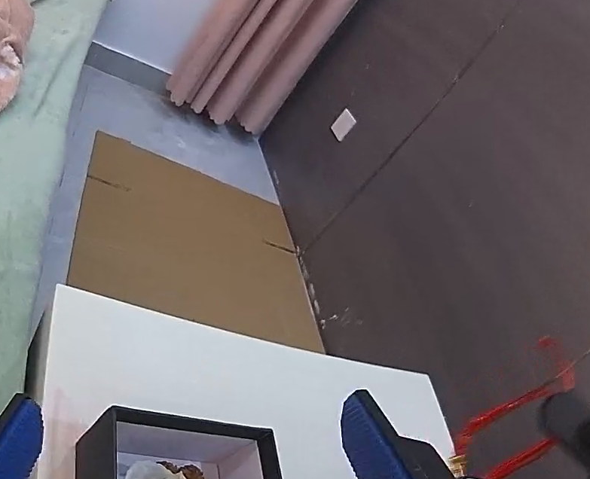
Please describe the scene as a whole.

A white surface in the foreground holds an open, black-rimmed box, with the blue and black fingers of a gripper at the lower edge of the view. Beyond it, a sheet of brown cardboard lies on a grey floor between a pale green covering on the left and a dark brown wall on the right. A pink curtain hangs at the far end, and a red cord is visible at the lower right.

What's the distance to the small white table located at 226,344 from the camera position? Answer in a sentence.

The distance from the camera to the small white table located at 226,344 comes out to 37.4 centimetres.

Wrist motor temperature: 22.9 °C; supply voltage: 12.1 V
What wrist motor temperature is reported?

22.9 °C

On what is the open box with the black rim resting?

On the white surface.

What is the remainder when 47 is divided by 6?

5

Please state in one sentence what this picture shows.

The picture shows part of a room, viewed at a tilt from a gripper's camera, with an open box on a white surface, flattened cardboard on the floor, a dark wall and a pink curtain.

